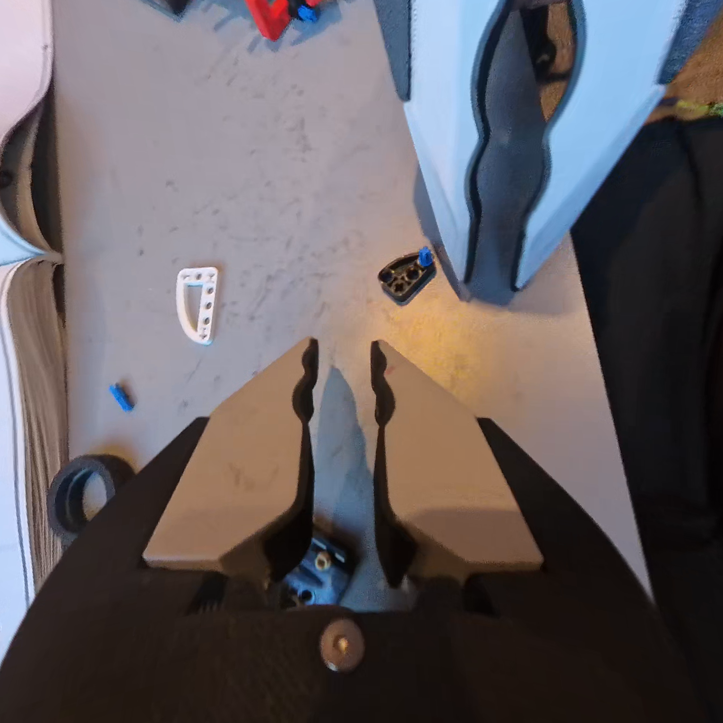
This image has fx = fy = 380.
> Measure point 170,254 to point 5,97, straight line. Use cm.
19.3 cm
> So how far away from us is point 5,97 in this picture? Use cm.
26.0 cm
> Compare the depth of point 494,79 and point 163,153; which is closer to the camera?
point 494,79
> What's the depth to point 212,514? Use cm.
6.9 cm
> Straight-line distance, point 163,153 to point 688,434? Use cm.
33.5 cm
